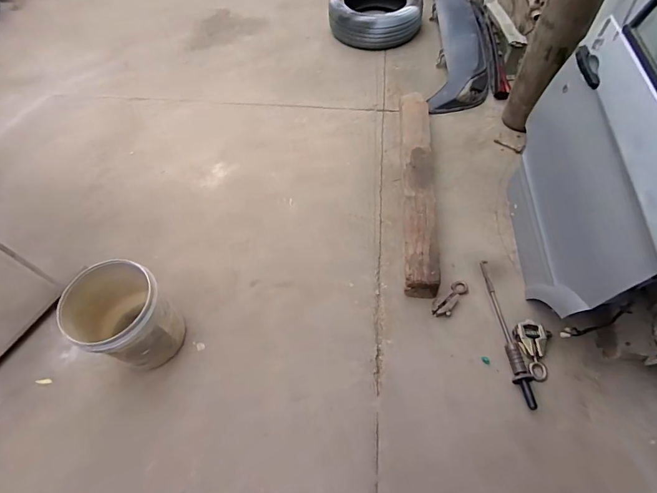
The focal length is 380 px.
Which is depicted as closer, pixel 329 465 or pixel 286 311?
pixel 329 465

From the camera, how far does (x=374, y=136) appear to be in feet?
6.74

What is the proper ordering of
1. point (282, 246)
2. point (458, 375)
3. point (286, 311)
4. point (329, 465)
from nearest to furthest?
point (329, 465), point (458, 375), point (286, 311), point (282, 246)

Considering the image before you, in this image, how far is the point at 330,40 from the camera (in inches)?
99.06

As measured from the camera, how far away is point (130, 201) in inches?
71.90

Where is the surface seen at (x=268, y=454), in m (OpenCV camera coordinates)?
(-0.201, 0.698, 1.286)

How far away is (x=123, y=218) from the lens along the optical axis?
1.76m

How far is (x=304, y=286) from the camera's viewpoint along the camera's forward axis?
5.464 ft

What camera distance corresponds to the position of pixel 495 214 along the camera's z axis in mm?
1784

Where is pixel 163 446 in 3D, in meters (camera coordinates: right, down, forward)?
(-0.572, 0.695, 1.332)

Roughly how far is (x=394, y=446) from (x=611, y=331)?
2.976 ft

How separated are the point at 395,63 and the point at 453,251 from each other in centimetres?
136.1

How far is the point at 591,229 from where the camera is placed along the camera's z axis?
4.508 feet

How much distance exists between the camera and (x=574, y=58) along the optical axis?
1.44m

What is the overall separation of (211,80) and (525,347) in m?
2.20

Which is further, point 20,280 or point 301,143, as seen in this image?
point 301,143

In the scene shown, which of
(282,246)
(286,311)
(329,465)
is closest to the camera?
(329,465)

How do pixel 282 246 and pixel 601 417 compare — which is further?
pixel 282 246

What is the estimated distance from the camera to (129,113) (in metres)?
2.19

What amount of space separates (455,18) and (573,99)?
1.28 metres

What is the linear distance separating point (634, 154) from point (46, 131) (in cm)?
261.0

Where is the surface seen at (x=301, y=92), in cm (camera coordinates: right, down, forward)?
(-16.1, -90.4, 224.4)

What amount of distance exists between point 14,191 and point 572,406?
96.98 inches
